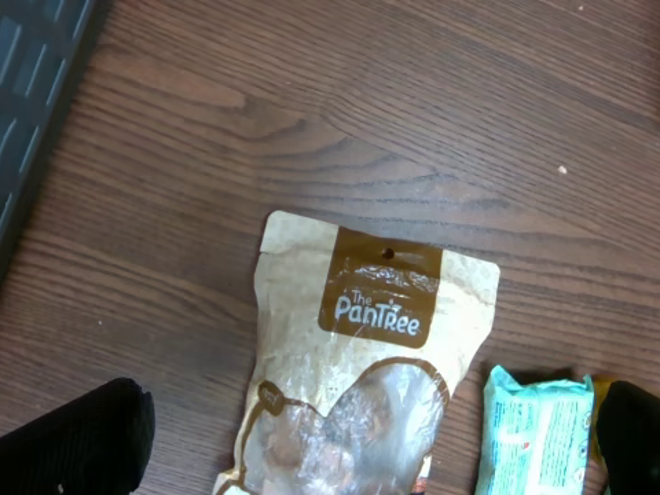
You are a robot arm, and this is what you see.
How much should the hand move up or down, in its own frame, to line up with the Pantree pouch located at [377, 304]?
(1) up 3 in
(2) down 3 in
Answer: 2
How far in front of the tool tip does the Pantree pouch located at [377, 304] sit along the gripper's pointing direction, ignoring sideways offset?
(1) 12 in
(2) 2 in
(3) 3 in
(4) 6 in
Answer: 4
